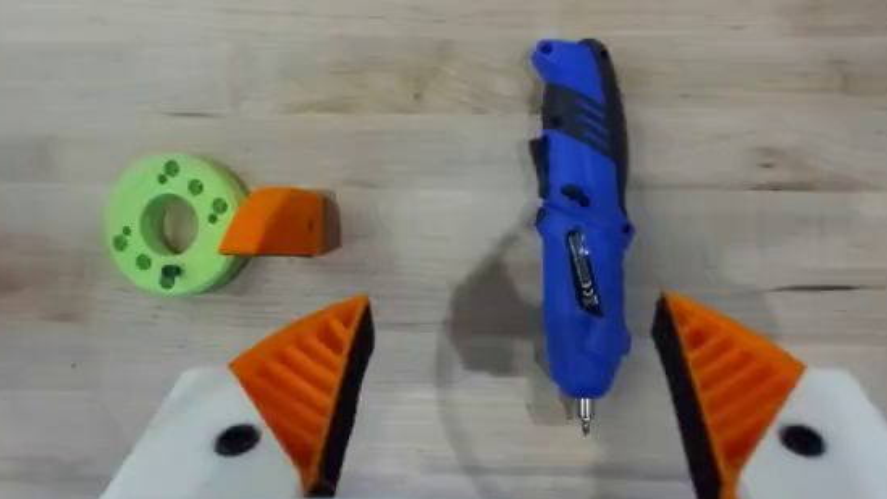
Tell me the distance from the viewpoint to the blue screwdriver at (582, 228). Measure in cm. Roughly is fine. 32 centimetres.
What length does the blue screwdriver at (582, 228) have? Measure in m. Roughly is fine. 0.20 metres.
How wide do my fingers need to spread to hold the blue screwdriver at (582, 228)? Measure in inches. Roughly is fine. 2 inches.
